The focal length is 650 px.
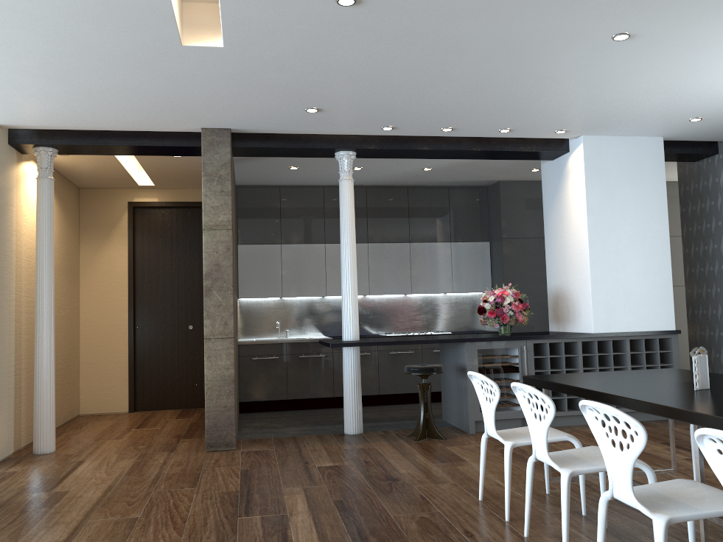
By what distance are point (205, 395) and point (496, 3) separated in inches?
161

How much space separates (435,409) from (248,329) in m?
2.82

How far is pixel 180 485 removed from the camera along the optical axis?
4.76 meters

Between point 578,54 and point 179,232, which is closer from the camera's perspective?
point 578,54

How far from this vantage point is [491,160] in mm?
7861

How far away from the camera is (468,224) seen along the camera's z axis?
30.7 ft

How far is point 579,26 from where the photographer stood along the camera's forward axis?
4176mm

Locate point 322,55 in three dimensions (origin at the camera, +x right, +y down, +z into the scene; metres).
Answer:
(-0.27, -1.49, 4.51)

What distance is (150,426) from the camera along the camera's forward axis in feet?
24.6

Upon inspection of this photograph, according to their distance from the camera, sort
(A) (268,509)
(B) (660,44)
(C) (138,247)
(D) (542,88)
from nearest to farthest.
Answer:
(A) (268,509) → (B) (660,44) → (D) (542,88) → (C) (138,247)

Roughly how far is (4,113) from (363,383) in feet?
16.7

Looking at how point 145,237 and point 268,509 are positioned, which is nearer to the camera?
point 268,509

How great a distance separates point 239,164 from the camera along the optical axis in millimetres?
7647

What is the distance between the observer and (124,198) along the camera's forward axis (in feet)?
28.8

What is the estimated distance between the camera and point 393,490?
14.6 feet

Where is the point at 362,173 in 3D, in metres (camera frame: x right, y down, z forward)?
(0.02, -1.25, 8.34)

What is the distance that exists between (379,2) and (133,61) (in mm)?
1843

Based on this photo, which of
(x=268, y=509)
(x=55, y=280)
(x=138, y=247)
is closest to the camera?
(x=268, y=509)

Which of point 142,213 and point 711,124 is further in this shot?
point 142,213

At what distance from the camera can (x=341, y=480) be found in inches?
188

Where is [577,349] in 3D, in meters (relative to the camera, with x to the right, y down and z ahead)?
(2.22, 0.81, 6.72)

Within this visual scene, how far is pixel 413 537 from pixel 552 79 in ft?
11.7

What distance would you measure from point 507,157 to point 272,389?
13.3 ft
